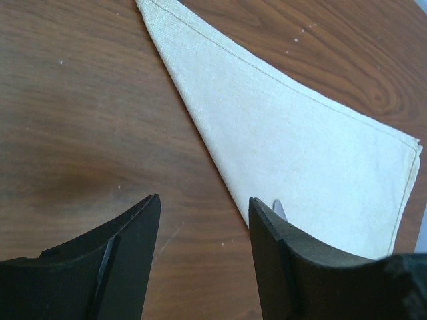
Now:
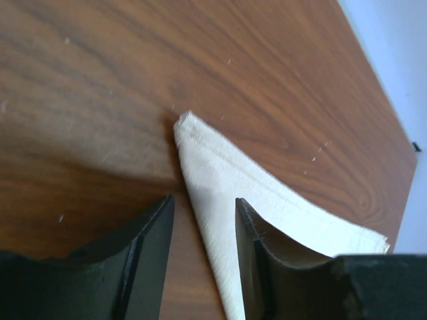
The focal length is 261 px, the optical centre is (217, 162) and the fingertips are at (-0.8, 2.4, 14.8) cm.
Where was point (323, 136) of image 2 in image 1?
[305, 17]
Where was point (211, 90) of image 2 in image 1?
out of view
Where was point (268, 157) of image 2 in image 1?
[238, 32]
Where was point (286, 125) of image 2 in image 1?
[254, 4]
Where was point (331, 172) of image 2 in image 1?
[323, 56]
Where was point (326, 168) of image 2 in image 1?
[314, 51]
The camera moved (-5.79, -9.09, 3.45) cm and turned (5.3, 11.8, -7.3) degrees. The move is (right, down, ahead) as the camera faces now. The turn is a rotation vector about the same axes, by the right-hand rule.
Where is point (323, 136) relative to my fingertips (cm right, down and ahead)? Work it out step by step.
Same point in image 1: (305, 17)
Lens distortion: small
Without the rotation = (305, 17) rotated by (-5.3, -11.8, 7.3) degrees = (260, 61)
Shift in y = 61 − 136 = -75 px
Pixels from centre = 61 − 162 = -101 px
Depth = (focal length × move down − pixels from centre × move ahead) ÷ shift = (261 × (-9.09) − (-101) × 3.45) ÷ (-75) = (-2372.49 − (-348.45)) ÷ (-75) = -2024.04 ÷ (-75) = 27.0 cm
Right of the camera = (x − centre x) × depth ÷ focal length = (323 − 217) × 27.0 ÷ 261 = 11.0 cm
Down from the camera = (y − centre y) × depth ÷ focal length = (136 − 162) × 27.0 ÷ 261 = -2.7 cm
Offset = (right, down, depth) − fingertips = (11.0, -2.7, 27.0) − (-0.8, 2.4, 14.8) = (11.8, -5.1, 12.2) cm
If I closed now, would that point be between the fingertips? no
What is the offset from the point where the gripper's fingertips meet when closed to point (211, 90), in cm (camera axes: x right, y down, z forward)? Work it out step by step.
Same point in image 1: out of view, so can't triangulate
Estimated depth ≈ 16.1 cm
Right of the camera = (x − centre x) × depth ÷ focal length = (211 − 217) × 16.1 ÷ 261 = -0.4 cm
Down from the camera = (y − centre y) × depth ÷ focal length = (90 − 162) × 16.1 ÷ 261 = -4.4 cm
Offset = (right, down, depth) − fingertips = (-0.4, -4.4, 16.1) − (-0.8, 2.4, 14.8) = (0.4, -6.8, 1.3) cm
If I closed now, would that point be between the fingertips? no
